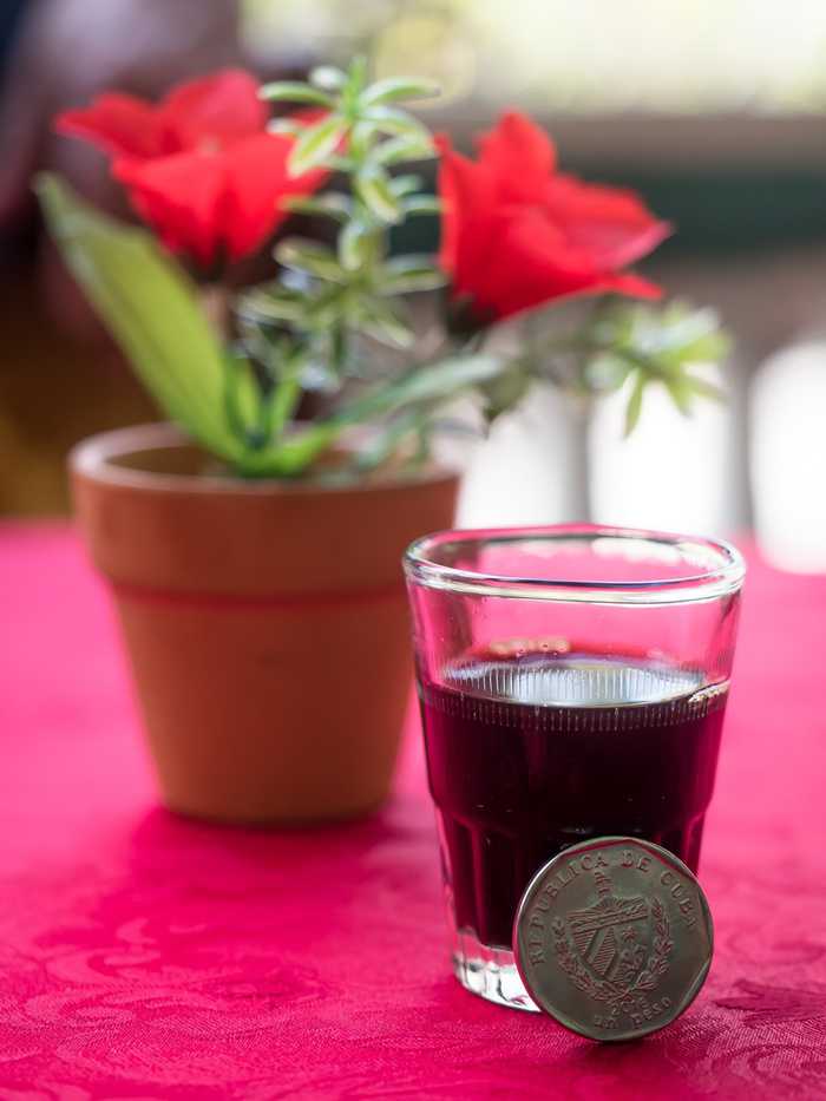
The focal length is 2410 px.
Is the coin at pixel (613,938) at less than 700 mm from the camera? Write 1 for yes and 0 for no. 1
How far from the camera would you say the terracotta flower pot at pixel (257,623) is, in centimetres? 41.1 cm
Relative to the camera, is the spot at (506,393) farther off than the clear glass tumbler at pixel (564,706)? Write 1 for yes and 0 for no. 1
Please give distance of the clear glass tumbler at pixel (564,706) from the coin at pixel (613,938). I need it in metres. 0.033 m
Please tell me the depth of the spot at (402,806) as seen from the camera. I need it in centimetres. 42.5 cm
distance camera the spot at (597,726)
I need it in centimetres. 33.4 cm
